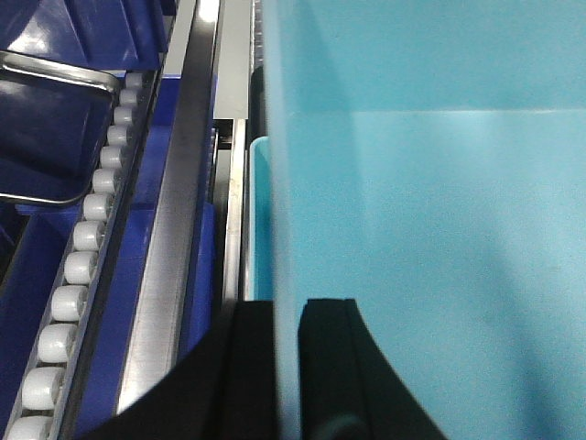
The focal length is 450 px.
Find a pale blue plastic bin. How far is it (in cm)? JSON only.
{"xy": [428, 119], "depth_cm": 23.1}
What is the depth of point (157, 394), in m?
0.074
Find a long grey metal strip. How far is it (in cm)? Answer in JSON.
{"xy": [151, 357], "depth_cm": 32.2}
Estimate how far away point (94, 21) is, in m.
0.513
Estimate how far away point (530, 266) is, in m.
0.197
